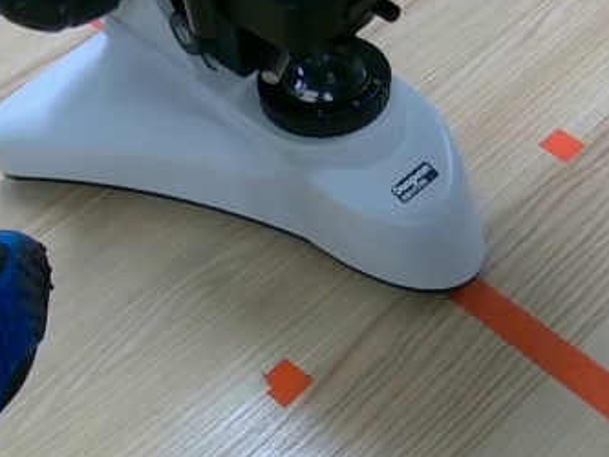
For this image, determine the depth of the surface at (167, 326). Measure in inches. 14.5
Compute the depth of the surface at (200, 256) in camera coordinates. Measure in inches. 15.5
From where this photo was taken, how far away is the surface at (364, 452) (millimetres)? 317
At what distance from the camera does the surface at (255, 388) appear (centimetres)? 34.1
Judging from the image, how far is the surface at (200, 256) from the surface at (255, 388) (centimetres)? 8.8
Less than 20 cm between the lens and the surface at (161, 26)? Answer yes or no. no
